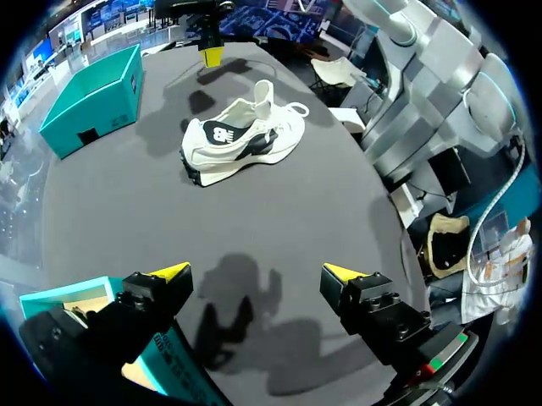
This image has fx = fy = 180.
**Along the camera's viewing axis, how much farther is the spot at pixel x=239, y=65 than the spot at pixel x=255, y=178 (metres)?**
0.203

**ok so the spot at pixel x=113, y=244 and the spot at pixel x=338, y=205, which one is further away from the camera in this shot**
spot at pixel x=338, y=205

**Find how much deeper the spot at pixel x=161, y=200 is than the spot at pixel x=251, y=338 in this image. Report lengths in metres.**
0.061

**Please report the distance between the lens and the spot at pixel x=259, y=187. Report lengths in metres.**
0.355

